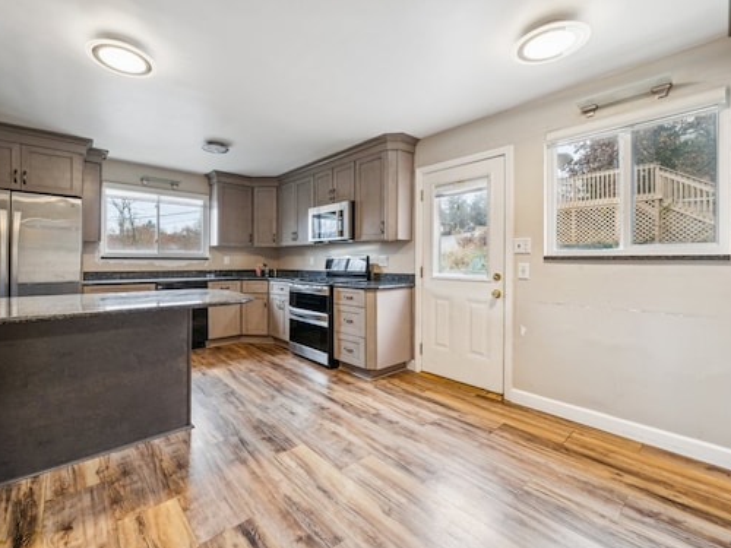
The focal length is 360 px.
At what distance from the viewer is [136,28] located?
1.76 meters

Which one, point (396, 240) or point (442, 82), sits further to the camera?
point (396, 240)

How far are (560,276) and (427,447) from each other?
1.54 metres

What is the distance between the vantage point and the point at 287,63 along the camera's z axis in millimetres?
2166

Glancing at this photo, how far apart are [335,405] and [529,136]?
2.55 meters

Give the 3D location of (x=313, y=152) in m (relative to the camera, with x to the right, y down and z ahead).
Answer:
(-0.61, -1.39, 4.04)

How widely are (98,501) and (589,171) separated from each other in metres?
3.45

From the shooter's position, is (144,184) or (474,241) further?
(144,184)

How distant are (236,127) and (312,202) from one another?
1.47 m

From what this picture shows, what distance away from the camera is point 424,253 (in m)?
3.65

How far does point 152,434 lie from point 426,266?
2640mm

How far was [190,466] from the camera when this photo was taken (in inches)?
75.7

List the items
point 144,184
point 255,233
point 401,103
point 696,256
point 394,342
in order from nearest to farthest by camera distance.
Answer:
point 696,256, point 401,103, point 394,342, point 144,184, point 255,233

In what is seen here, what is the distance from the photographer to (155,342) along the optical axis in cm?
215

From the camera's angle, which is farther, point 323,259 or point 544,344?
point 323,259

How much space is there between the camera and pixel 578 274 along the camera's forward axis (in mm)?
2688

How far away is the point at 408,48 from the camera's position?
2078mm

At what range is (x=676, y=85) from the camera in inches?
89.9

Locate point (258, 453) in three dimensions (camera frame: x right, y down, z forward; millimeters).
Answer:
(-635, 1038, 2084)

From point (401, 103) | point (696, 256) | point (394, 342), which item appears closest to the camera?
point (696, 256)

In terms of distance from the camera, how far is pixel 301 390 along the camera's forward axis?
10.1 ft

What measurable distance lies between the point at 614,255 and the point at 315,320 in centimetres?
265

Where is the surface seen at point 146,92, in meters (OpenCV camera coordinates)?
(-1.62, -1.34, 2.47)
